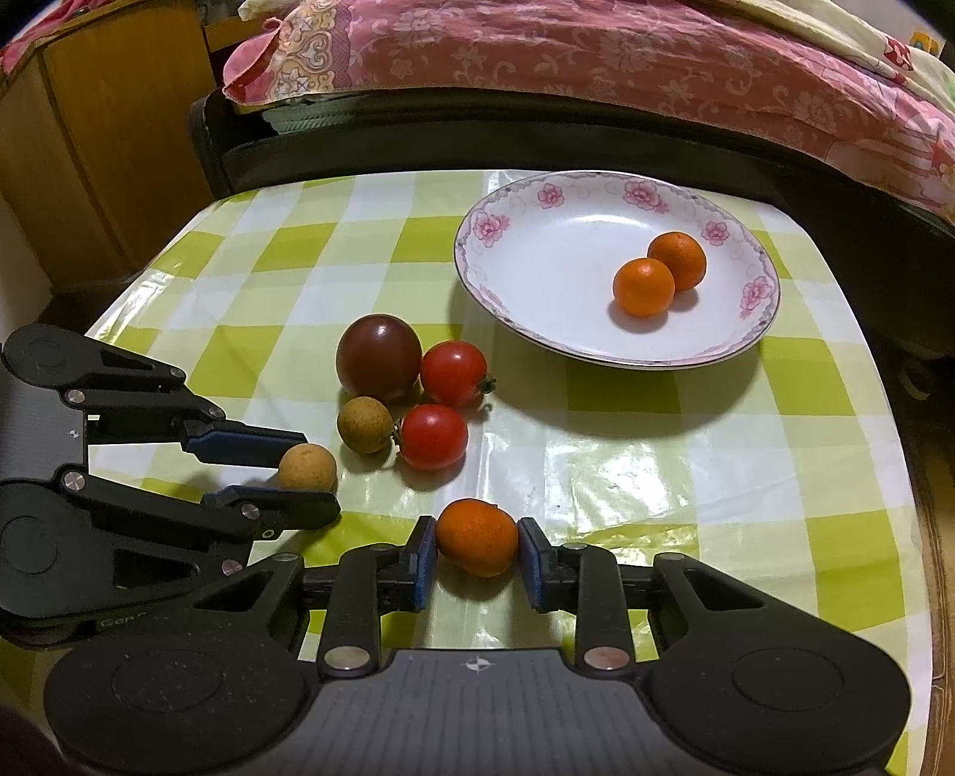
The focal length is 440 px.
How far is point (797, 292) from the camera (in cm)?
23.0
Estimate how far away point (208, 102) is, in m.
0.28
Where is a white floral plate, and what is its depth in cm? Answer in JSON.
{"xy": [542, 249], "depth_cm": 25.6}
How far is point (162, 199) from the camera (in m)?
0.57
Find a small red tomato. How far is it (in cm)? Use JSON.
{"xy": [452, 368], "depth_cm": 19.1}
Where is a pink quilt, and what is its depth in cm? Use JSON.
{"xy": [469, 49], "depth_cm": 24.9}
